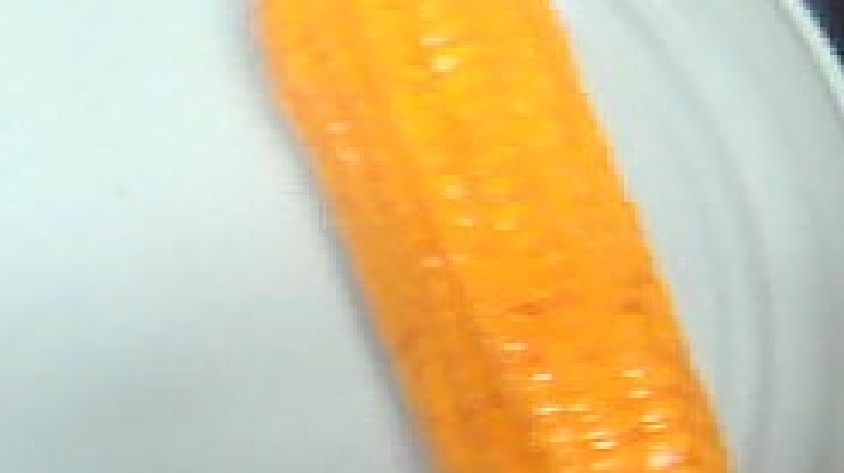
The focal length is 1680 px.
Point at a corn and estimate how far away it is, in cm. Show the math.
Pixel: (427, 80)
Endpoints: (380, 332), (640, 223)
Span in the image = √((640 − 380)² + (332 − 223)²) = 282 px
Physical span ≈ 4.3 cm
Depth = focal length × physical span ÷ span in the image = 1680 × 4.3 ÷ 282 = 25.6 cm
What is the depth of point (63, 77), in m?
0.286
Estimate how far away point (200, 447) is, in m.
0.267
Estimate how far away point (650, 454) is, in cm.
23.3
